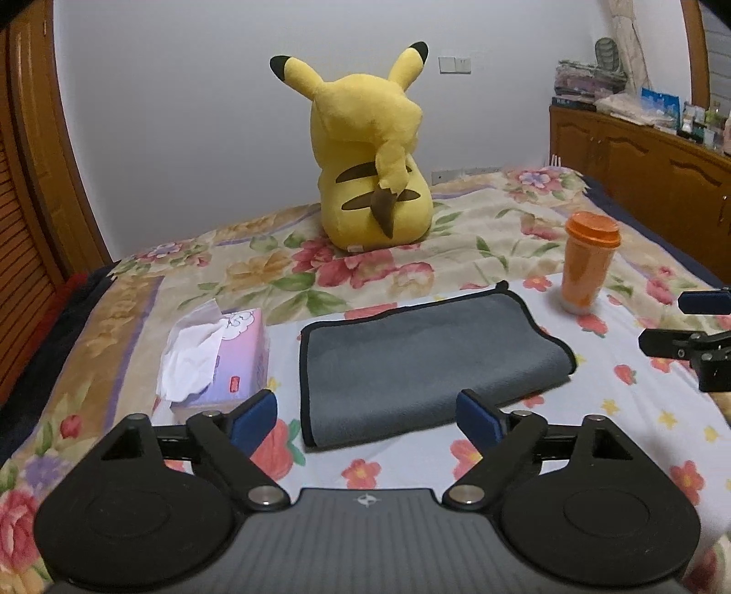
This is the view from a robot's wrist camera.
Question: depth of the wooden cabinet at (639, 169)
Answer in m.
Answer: approx. 1.015 metres

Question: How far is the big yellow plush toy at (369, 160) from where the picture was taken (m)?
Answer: approx. 0.585 metres

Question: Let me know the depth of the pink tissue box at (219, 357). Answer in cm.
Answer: approx. 33.6 centimetres

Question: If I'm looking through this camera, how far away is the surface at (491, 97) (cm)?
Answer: approx. 140.2 centimetres

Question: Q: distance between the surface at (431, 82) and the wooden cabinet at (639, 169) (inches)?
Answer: approx. 41.1 inches

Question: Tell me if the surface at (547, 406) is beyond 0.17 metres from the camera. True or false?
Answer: true

